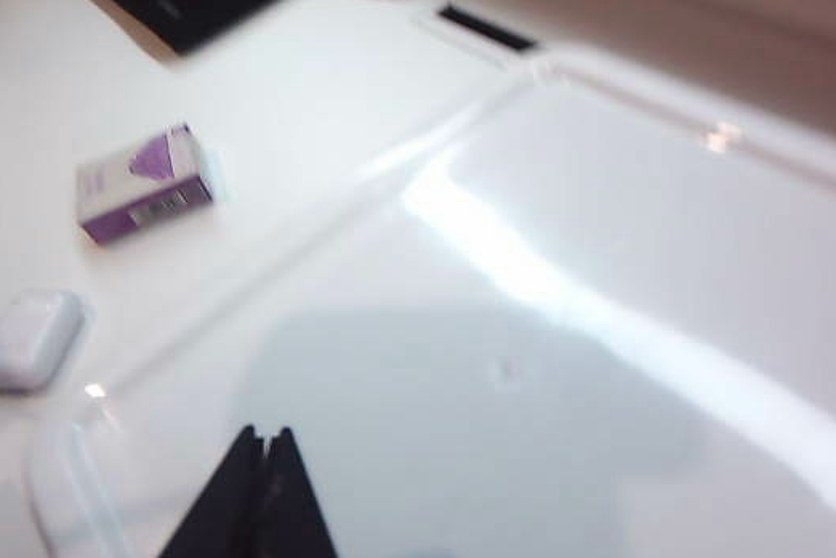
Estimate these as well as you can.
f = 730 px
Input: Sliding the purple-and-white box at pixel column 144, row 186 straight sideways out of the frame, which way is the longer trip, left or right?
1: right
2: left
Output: 1
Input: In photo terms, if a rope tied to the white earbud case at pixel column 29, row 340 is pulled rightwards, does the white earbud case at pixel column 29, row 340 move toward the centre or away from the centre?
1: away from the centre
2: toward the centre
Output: 2
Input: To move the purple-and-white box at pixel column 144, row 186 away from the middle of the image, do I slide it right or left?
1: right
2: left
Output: 2
